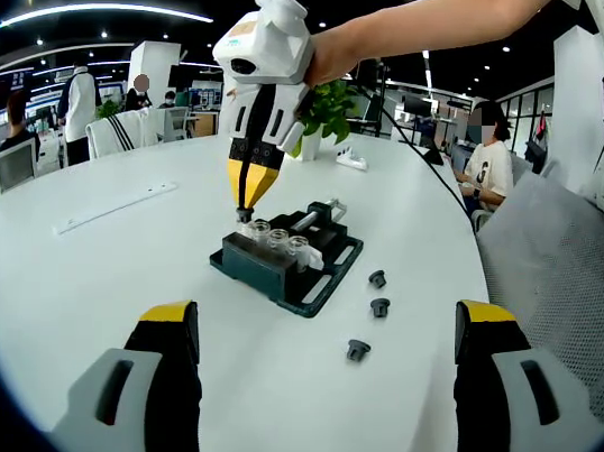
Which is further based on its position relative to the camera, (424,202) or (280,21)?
(424,202)

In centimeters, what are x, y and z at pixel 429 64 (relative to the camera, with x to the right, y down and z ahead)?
(280.5, -358.0, 381.8)

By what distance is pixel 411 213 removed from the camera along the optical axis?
1.434 feet

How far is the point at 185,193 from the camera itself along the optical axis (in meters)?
0.434

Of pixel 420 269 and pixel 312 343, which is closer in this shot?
pixel 312 343

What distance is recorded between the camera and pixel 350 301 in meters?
0.226

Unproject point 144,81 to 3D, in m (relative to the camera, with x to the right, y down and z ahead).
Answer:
(-2.569, -2.167, 2.599)

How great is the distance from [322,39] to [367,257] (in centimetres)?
26.3

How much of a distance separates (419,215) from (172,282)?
1.412ft

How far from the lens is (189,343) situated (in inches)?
3.13

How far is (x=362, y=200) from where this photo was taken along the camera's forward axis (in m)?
0.480

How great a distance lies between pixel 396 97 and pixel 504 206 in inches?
233.21

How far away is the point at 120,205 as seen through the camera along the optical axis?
35.4 cm

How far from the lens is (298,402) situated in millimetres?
131

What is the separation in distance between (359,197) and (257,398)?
1.409 feet

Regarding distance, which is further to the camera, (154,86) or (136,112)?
(154,86)

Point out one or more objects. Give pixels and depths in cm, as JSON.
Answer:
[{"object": "small dark pinched stopper", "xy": [243, 214], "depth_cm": 23.8}]

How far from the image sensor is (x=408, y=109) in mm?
3572
